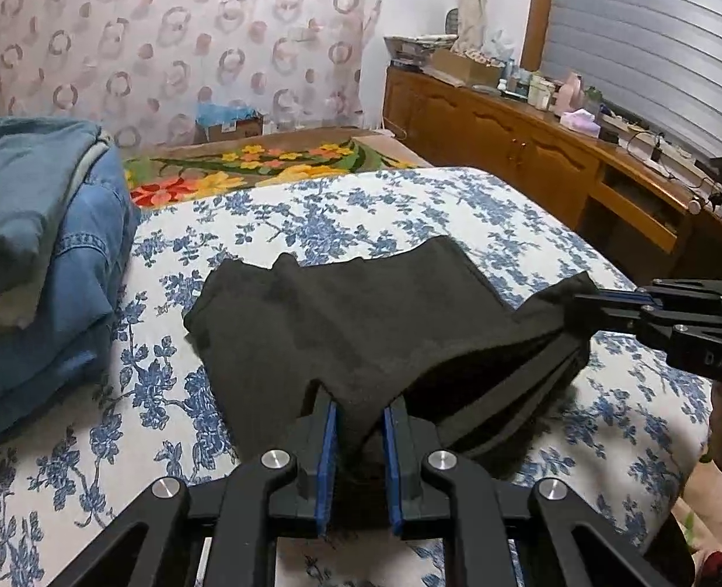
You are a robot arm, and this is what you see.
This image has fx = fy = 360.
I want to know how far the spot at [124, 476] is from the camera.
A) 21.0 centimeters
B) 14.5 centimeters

B) 14.5 centimeters

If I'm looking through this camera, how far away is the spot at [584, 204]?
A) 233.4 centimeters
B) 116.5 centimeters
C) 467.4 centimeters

B) 116.5 centimeters

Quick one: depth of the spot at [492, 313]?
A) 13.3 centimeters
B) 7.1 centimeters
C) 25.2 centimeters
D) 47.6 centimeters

C) 25.2 centimeters

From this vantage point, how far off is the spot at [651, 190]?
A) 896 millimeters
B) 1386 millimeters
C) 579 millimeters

A) 896 millimeters

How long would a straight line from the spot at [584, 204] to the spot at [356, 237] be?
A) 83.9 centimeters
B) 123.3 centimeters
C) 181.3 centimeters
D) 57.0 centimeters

B) 123.3 centimeters

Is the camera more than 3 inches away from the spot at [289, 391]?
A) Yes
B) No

A) Yes

